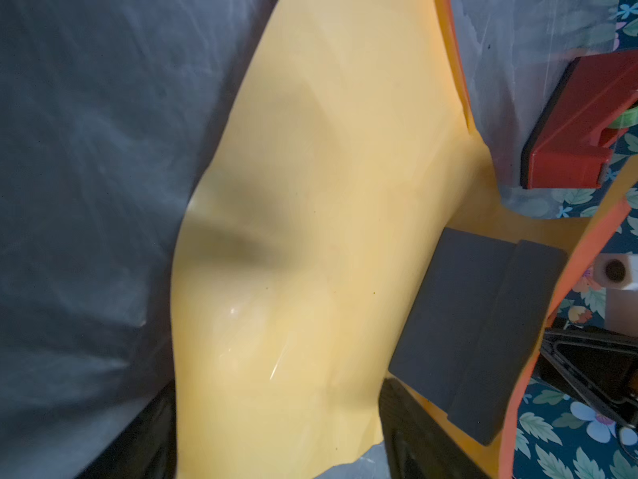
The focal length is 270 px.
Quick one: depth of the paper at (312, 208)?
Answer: 120 mm.
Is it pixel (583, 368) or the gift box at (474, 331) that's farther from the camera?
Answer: Pixel (583, 368).
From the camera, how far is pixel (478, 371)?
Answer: 198 mm.
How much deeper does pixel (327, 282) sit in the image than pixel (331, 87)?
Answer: 33 mm.
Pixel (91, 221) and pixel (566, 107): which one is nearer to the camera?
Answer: Pixel (91, 221).
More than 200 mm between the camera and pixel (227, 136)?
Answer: No.
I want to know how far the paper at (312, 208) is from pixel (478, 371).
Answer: 168 mm.
